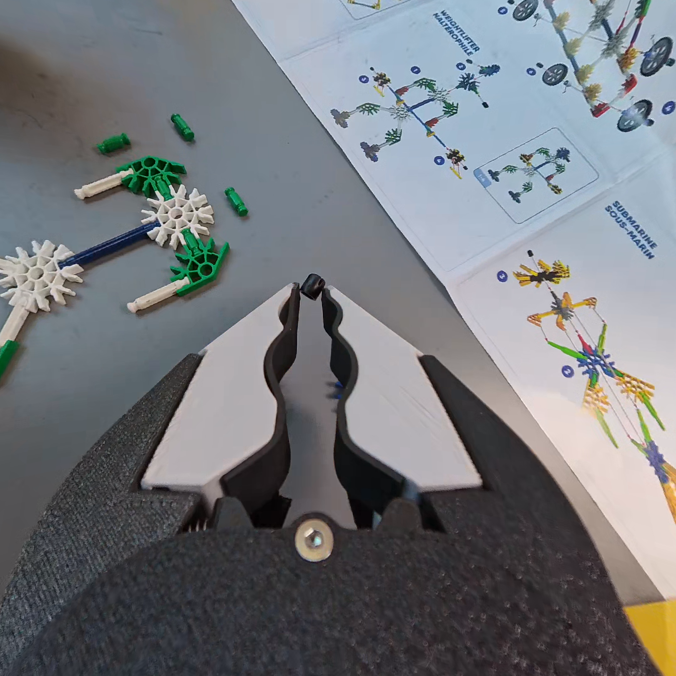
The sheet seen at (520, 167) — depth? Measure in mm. about 222 mm
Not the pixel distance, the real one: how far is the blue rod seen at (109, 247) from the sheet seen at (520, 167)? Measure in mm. about 253 mm
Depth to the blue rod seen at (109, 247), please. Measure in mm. about 168 mm
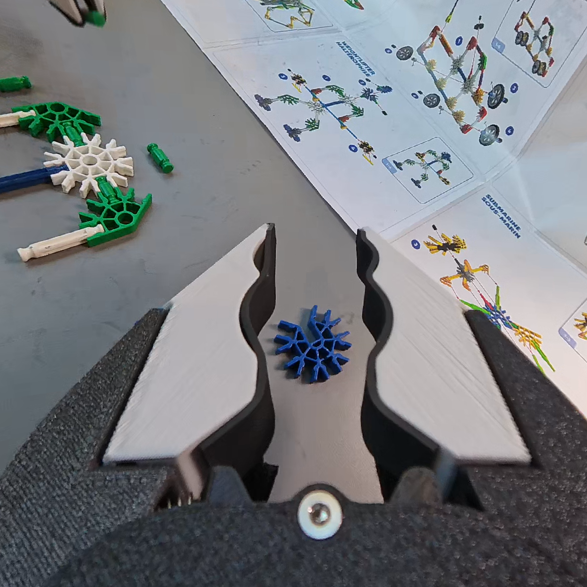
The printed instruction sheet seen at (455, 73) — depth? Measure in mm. about 310 mm
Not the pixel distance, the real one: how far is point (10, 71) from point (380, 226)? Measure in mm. about 223 mm
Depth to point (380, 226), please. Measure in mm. about 237 mm
